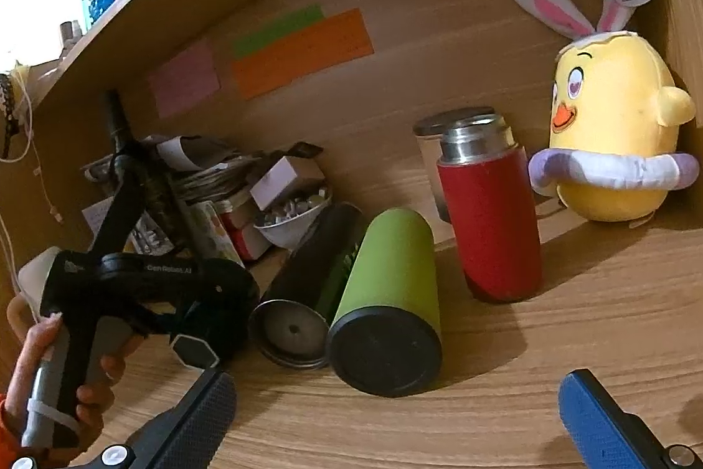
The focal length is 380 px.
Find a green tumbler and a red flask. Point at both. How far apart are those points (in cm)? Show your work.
Green tumbler: pixel (383, 340), depth ≈ 20.5 cm
Red flask: pixel (481, 165), depth ≈ 22.7 cm
Gap across the image ≈ 11.8 cm
Depth gap = 22.7 - 20.5 = 2.2 cm
Total distance = √(gap across the image² + depth gap²) = √(11.8² + 2.2²) = 12.0 cm
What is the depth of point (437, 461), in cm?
17.5
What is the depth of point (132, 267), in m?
0.214
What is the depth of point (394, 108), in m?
0.449
